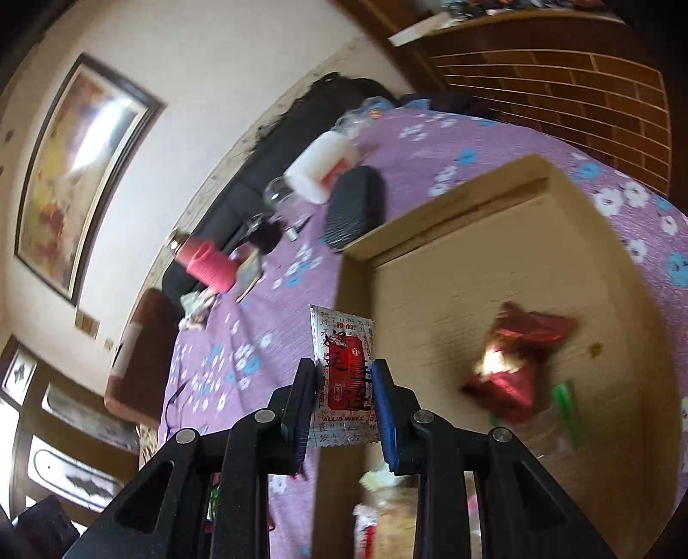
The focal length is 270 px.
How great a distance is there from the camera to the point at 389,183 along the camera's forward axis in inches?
12.61

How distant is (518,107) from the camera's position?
0.569m

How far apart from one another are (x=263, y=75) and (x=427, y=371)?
1.704m

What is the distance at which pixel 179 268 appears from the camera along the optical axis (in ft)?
4.896

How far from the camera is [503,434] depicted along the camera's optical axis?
6.6cm

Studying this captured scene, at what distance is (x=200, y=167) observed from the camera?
4.390 feet

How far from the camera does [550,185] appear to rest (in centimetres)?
15.1

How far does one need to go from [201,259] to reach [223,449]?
0.527 m

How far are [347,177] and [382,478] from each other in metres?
0.348

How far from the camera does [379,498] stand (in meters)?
0.123

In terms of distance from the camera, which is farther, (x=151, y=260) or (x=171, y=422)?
(x=151, y=260)

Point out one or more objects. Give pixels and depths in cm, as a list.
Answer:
- silver-and-red sachet [345,364]: 12.1 cm

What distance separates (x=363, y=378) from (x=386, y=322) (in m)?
0.107

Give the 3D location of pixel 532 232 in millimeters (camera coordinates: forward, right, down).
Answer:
(159, 149, -50)

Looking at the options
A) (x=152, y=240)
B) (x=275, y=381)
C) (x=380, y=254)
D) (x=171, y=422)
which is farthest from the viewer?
(x=152, y=240)

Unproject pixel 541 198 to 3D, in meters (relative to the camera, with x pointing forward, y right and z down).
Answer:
(0.163, 0.170, -0.083)

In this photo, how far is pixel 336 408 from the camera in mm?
109

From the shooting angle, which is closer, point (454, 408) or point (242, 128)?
point (454, 408)
